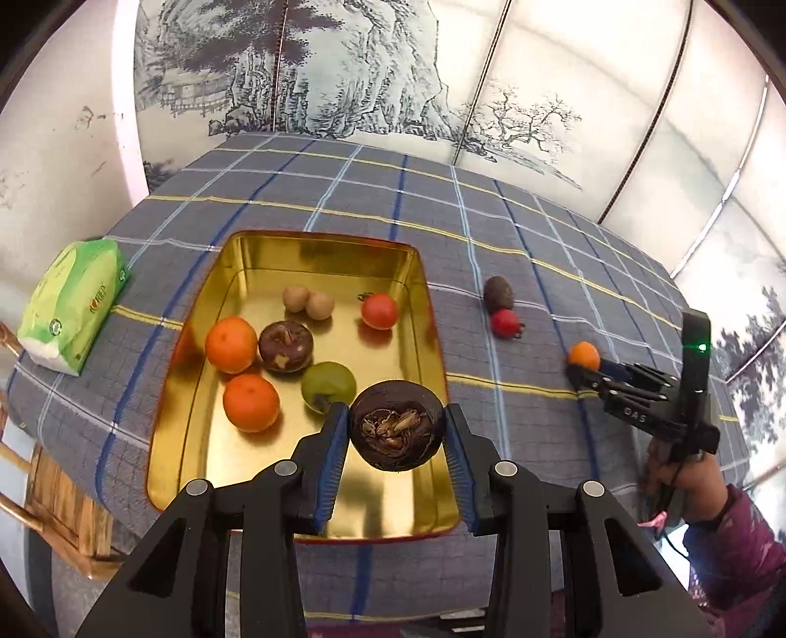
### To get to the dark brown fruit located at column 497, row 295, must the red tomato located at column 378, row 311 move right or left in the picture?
right

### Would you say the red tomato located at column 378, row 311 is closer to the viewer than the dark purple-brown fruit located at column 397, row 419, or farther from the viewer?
farther

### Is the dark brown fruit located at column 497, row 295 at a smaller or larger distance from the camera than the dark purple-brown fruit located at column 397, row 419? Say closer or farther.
farther

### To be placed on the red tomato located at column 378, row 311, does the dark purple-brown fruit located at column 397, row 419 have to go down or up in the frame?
up

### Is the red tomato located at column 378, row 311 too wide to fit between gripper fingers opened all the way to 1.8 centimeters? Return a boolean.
true

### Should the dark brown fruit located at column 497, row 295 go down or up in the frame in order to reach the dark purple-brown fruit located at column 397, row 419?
down

